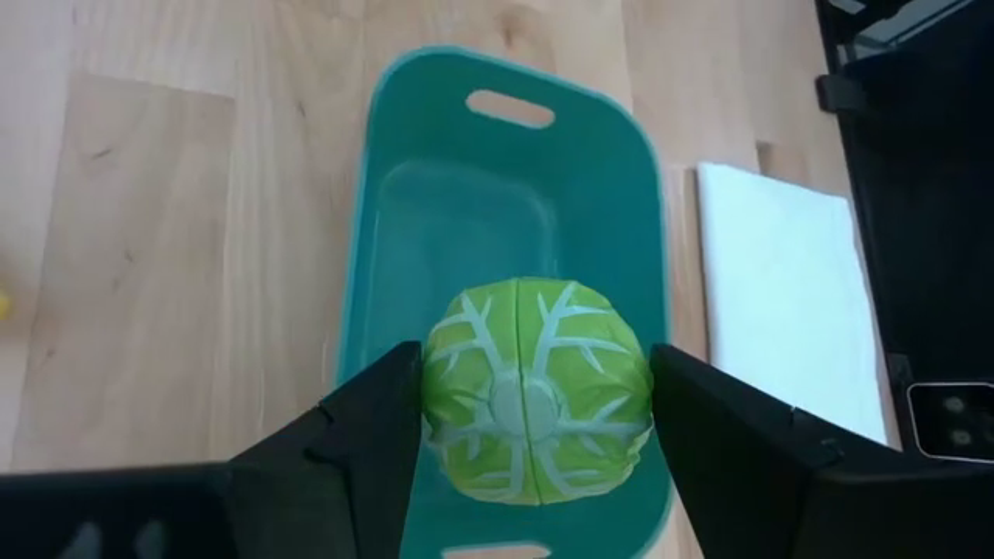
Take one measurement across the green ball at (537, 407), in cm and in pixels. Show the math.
Physical size: about 4.1 cm
Edge pixels: (529, 278), (543, 503)
Size in pixels = sqrt((543 - 529)^2 + (503 - 278)^2) = 225 px
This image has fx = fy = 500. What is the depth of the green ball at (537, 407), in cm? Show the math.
Distance from the camera = focal length * physical size / size in pixels = 500 * 4.1 / 225 = 9.1 cm
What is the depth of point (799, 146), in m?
0.317
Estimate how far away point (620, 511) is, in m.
0.155
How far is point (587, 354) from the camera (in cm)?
8.9
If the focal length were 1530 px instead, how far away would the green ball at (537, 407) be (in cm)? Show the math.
Distance from the camera = focal length * physical size / size in pixels = 1530 * 4.1 / 225 = 27.9 cm
